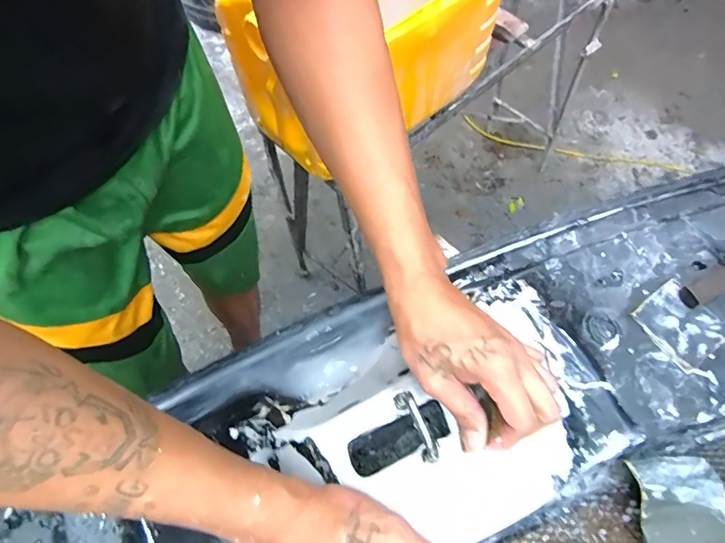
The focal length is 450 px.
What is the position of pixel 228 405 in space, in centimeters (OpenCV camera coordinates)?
(-11.7, 11.7, 38.9)

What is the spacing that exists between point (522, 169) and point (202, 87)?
129.6 cm

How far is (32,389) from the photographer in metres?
0.204

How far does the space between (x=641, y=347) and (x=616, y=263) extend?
88 mm

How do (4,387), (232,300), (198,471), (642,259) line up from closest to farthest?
(4,387) < (198,471) < (642,259) < (232,300)

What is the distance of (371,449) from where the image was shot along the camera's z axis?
0.402 m

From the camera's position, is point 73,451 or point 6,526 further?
point 6,526

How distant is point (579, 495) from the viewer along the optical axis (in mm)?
378

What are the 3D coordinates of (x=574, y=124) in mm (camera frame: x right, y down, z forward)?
(806, -556, 1706)

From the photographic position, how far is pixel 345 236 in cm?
145.9

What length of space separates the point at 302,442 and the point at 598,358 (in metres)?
0.278

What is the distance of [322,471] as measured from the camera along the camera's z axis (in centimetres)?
32.8

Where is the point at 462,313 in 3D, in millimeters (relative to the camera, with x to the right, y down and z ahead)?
(70, 29, 309)

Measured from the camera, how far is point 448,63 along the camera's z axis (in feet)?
2.382

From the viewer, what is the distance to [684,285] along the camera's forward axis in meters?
0.420

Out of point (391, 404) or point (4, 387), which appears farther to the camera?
point (391, 404)

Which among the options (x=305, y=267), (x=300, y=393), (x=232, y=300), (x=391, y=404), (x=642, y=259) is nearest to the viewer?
(x=391, y=404)

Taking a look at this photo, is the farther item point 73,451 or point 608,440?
point 608,440

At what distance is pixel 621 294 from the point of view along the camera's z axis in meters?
0.429

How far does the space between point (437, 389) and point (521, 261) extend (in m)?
0.201

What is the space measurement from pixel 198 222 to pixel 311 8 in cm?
42.7

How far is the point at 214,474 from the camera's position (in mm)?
253

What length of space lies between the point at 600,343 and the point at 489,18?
585mm
